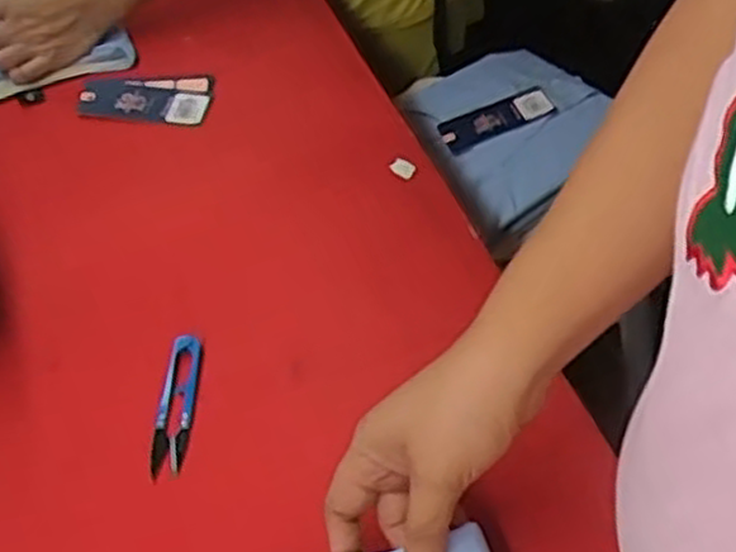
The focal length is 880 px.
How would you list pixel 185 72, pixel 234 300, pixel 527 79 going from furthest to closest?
pixel 527 79 > pixel 185 72 > pixel 234 300

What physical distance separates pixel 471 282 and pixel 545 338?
21.4cm

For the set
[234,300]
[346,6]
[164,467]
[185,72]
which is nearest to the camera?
[164,467]

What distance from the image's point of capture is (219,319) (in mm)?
627

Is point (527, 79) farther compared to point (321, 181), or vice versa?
point (527, 79)

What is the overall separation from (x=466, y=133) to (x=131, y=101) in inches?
13.81

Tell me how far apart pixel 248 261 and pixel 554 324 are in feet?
0.962

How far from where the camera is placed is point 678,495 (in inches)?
12.99

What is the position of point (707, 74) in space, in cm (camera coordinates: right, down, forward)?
(15.9, -9.5, 41.7)

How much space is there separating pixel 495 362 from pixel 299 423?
0.632ft

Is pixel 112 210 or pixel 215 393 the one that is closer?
pixel 215 393

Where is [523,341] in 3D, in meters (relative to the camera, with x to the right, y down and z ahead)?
(0.077, 0.032, 0.435)

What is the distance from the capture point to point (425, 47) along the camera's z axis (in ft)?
3.777

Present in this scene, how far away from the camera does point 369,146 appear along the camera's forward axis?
0.718 metres

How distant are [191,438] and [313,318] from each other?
0.124 metres

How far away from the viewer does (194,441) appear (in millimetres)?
577

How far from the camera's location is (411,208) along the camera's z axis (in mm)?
691

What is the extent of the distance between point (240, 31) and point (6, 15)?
21.9cm

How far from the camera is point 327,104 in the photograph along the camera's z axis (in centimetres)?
74.5

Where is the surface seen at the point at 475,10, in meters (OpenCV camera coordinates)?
(0.149, -0.369, 1.224)

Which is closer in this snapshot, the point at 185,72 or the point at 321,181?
the point at 321,181

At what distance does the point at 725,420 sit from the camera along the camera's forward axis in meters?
0.274

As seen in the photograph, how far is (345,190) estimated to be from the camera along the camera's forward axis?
700 millimetres
